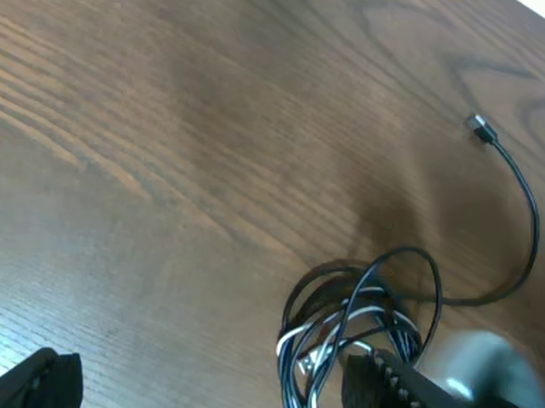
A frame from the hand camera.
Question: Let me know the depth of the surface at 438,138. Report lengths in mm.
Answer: 464

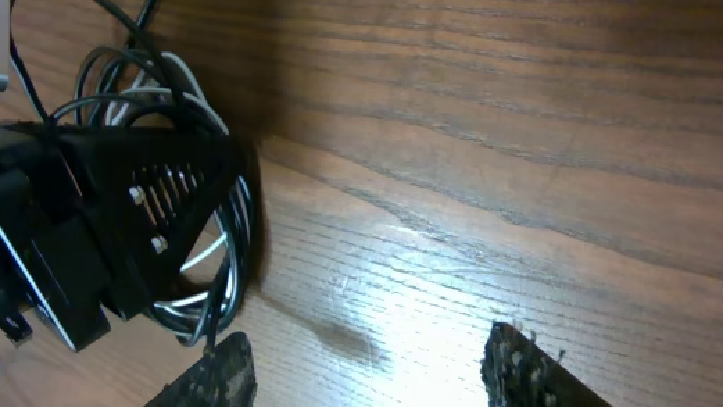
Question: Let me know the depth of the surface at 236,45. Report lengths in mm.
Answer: 222

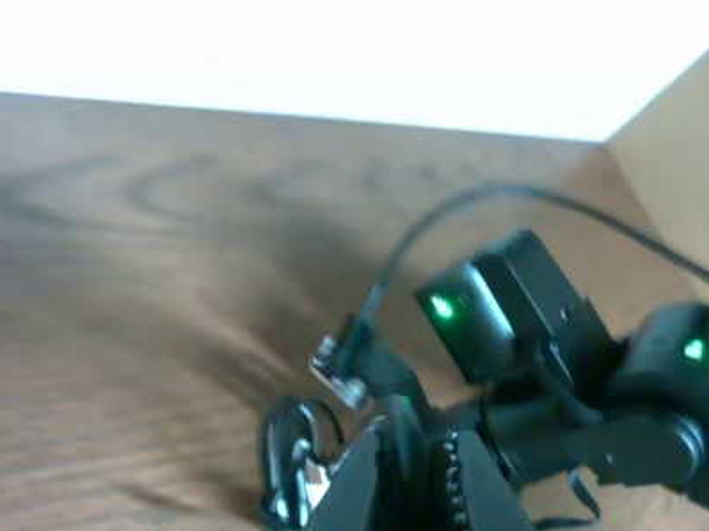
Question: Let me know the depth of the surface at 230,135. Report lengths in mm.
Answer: 564

